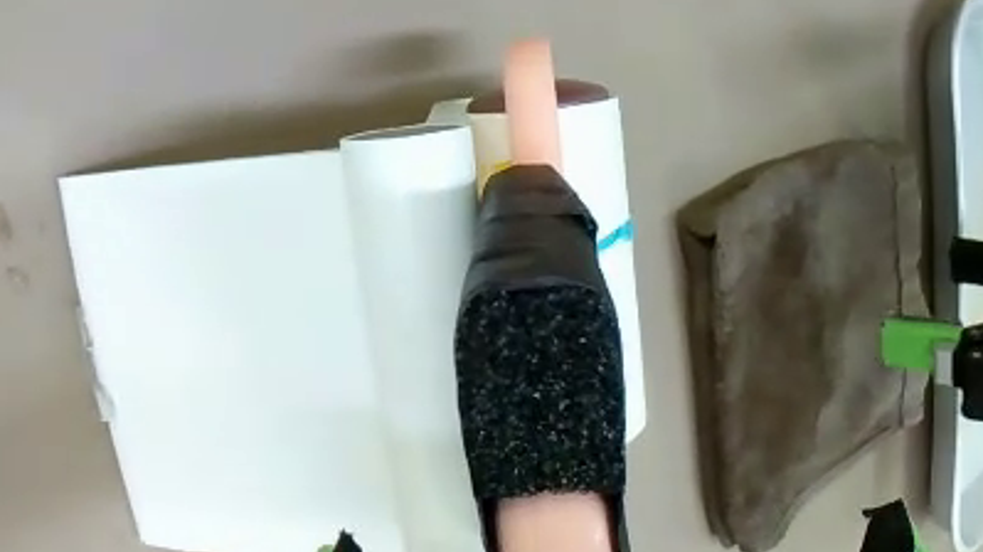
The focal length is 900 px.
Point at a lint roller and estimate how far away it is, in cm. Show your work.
Position in the image: (540, 400)
Endpoints: (458, 414), (625, 399)
Size in the image = √((625 − 458)² + (414 − 399)²) = 168 px
Physical size ≈ 2.1 cm
Depth = focal length × physical size ÷ size in the image = 900 × 2.1 ÷ 168 = 11.2 cm
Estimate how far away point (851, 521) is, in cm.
47.0
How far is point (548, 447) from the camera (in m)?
0.113
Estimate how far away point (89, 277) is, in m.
0.205
